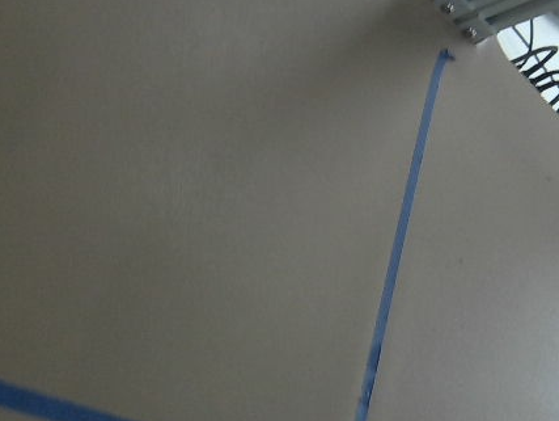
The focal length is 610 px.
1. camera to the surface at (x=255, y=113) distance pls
329 millimeters
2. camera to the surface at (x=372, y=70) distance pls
389 millimeters
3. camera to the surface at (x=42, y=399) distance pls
250 millimeters
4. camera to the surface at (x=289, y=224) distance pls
339 millimeters
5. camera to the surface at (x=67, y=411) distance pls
256 millimeters
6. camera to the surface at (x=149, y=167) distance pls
288 millimeters
